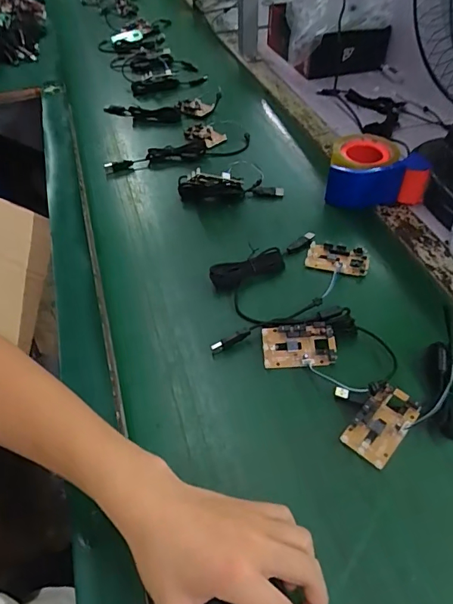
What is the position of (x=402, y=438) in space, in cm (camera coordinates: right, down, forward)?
(16.7, 12.9, 42.2)

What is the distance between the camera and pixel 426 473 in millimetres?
405

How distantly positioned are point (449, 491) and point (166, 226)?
1.604ft

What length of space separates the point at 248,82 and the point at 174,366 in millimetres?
842

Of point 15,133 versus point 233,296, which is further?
point 15,133

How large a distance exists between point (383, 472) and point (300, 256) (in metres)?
0.300

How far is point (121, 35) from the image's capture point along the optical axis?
124.0cm

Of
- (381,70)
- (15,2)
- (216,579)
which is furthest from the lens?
(15,2)

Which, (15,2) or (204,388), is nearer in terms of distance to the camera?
(204,388)

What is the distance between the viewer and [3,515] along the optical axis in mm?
718

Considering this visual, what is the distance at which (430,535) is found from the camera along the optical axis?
37.3cm

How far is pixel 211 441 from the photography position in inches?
16.85

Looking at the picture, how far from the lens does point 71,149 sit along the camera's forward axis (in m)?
0.803

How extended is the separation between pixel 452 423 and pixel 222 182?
0.453 m

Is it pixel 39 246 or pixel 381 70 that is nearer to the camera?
pixel 39 246

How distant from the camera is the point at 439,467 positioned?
16.08 inches

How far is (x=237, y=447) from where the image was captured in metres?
0.423

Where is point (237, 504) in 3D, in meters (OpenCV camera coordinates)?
(0.009, 0.156, 0.343)

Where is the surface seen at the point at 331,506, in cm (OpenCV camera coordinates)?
(9.2, 17.9, 38.9)

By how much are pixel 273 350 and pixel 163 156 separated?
46.7 centimetres

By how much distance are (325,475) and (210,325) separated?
0.682 feet

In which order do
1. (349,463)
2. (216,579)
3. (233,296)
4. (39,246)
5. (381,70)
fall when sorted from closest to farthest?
(216,579)
(349,463)
(233,296)
(39,246)
(381,70)

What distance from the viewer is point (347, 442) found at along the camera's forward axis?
422 millimetres
